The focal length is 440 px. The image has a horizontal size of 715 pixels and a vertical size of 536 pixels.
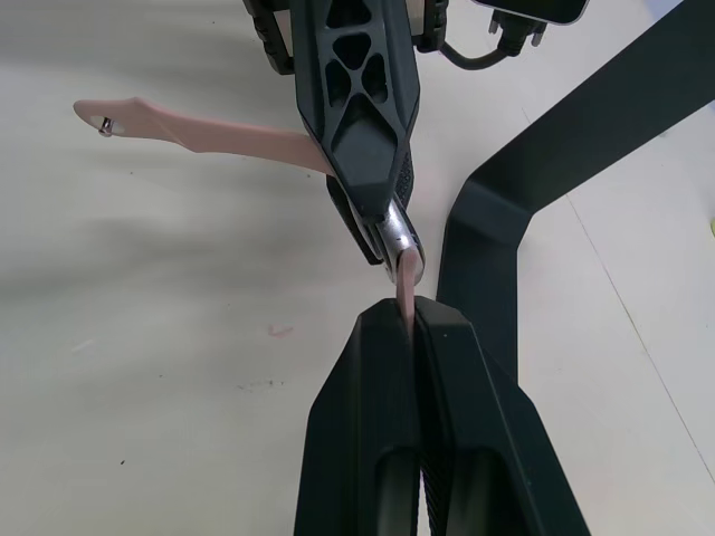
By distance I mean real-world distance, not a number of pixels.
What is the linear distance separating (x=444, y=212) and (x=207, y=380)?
0.537 feet

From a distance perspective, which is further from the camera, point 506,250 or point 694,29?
point 506,250

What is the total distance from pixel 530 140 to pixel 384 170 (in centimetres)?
16.0

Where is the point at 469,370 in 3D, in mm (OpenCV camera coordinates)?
(17, 16, 67)

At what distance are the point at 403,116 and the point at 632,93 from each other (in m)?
0.146

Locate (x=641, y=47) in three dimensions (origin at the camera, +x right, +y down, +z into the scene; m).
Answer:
(0.111, -0.086, 0.169)

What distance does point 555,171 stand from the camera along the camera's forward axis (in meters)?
0.237

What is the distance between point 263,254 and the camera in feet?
0.627

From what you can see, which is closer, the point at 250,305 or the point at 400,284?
the point at 400,284

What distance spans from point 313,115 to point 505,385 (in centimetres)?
6.8

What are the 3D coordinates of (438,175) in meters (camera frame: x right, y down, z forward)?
(0.051, -0.056, 0.272)

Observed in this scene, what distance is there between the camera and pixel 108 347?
0.497ft

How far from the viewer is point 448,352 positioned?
0.228 ft

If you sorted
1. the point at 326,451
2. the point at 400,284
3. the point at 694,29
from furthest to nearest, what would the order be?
the point at 694,29
the point at 400,284
the point at 326,451

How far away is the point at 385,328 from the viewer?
0.075 meters

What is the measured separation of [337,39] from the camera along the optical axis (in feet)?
0.319

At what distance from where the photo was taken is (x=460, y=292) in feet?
0.774

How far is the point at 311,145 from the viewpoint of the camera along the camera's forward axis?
0.357ft

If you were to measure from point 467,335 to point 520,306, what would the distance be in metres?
0.200

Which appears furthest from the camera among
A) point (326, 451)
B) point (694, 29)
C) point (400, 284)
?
point (694, 29)

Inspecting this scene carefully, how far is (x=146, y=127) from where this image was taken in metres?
0.126

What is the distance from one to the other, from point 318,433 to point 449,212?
216 millimetres

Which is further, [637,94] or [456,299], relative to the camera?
[456,299]
